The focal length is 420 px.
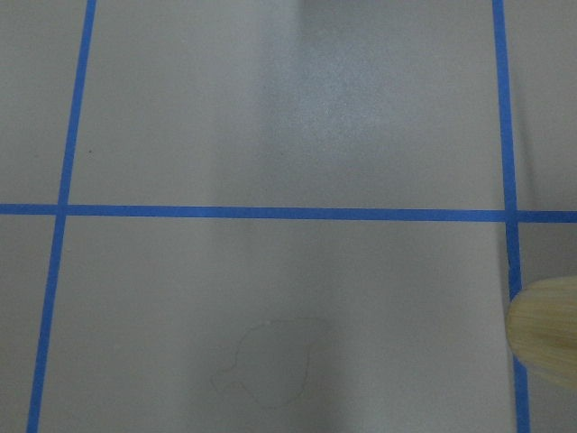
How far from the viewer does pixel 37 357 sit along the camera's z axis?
36.5 centimetres

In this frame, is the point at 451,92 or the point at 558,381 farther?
the point at 451,92

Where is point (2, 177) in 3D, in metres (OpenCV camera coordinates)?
(-0.276, -0.036, 0.399)

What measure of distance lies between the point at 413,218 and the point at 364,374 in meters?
0.135

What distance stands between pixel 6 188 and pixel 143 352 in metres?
0.207

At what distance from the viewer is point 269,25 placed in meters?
0.401

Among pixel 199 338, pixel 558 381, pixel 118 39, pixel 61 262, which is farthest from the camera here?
pixel 118 39

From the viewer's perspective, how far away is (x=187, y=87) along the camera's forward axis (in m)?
0.397

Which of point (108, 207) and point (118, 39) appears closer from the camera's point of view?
point (108, 207)

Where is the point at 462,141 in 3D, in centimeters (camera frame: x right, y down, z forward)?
(15.1, -6.5, 36.4)

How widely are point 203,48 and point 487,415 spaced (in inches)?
15.94

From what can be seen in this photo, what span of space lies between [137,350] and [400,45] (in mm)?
360

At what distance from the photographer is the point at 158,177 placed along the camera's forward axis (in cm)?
38.4

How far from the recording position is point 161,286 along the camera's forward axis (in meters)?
0.366

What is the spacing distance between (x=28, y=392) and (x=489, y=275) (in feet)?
1.331

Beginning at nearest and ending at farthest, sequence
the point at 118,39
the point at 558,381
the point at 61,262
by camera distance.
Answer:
the point at 558,381, the point at 61,262, the point at 118,39

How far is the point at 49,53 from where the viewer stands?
41.8 centimetres

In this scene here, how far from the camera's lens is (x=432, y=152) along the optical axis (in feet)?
1.197

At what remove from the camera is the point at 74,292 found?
372 mm

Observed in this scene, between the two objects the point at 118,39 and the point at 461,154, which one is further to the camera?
the point at 118,39

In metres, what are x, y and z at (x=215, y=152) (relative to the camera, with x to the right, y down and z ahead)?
(-0.069, -0.057, 0.383)

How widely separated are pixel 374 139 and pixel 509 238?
140 millimetres

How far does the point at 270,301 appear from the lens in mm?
355
